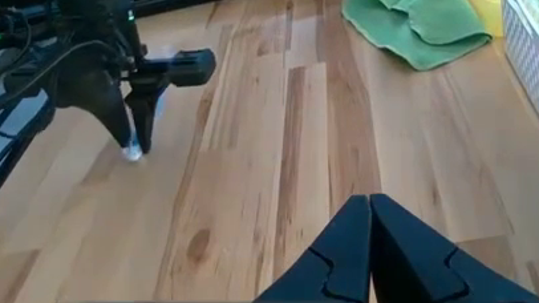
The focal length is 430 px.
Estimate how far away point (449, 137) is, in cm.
37.4
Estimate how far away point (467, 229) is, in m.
0.308
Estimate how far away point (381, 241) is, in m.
0.084
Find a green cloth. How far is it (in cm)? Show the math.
Pixel: (421, 23)
Endpoints: (357, 30), (481, 24)
Span in pixels = √((481 - 357)² + (30 - 24)²) = 124 px
Physical span ≈ 14.3 cm
Depth = focal length · physical span / span in pixels = 430 · 14.3 / 124 = 49.6 cm
